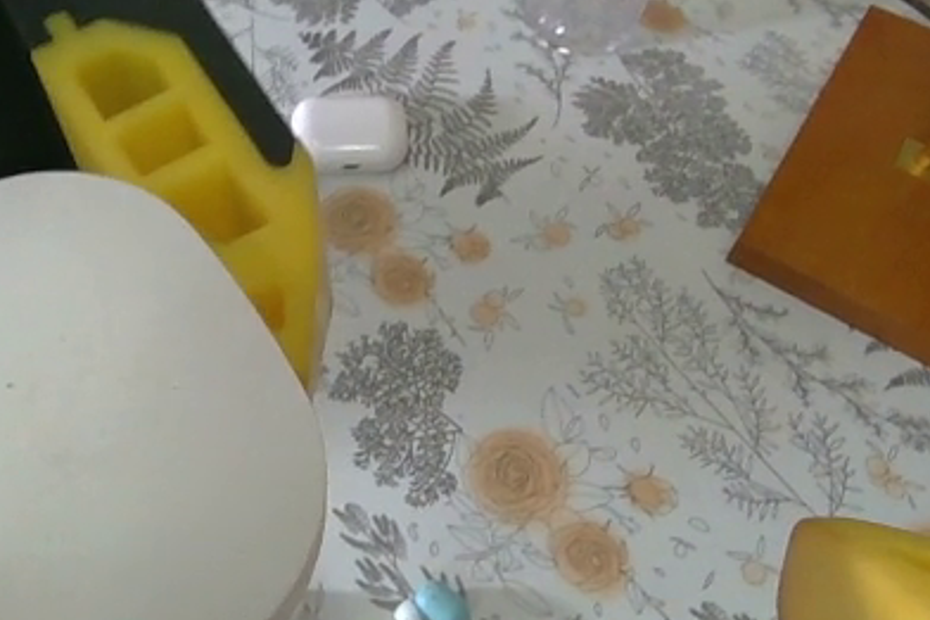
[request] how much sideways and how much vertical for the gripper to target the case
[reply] Left by 2.6 centimeters and up by 1.5 centimeters.
